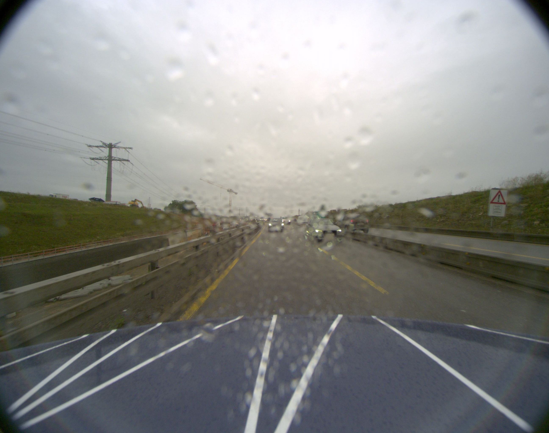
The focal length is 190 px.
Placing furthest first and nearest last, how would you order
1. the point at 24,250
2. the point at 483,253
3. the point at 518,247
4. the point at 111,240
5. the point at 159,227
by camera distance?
the point at 159,227 → the point at 111,240 → the point at 24,250 → the point at 518,247 → the point at 483,253

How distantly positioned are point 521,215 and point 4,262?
6537 cm

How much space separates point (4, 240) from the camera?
3281cm

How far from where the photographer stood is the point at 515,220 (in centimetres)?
1630

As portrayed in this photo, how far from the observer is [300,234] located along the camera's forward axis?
17746 mm

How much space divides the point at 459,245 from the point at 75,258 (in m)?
57.1

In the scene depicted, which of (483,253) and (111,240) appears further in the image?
(111,240)

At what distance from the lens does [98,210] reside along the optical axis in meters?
59.2

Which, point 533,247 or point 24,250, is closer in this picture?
point 533,247

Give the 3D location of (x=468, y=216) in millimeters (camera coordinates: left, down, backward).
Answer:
(-20547, -207, -20488)

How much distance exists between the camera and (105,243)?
4505cm

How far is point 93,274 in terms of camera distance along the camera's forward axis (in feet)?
135

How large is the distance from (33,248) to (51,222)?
1116 cm

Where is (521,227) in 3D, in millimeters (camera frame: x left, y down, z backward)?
(-18541, 687, -14510)

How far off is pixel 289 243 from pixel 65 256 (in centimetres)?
4789

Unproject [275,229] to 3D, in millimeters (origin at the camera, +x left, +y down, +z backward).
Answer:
(27, 1109, -20615)

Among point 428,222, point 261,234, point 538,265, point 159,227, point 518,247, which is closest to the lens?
point 538,265

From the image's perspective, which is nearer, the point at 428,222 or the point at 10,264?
the point at 428,222

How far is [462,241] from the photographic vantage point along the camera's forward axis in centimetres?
1115

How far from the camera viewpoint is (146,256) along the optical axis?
58056 millimetres

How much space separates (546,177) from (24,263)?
68.4 m

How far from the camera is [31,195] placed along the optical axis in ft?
162

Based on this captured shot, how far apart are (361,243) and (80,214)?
230ft
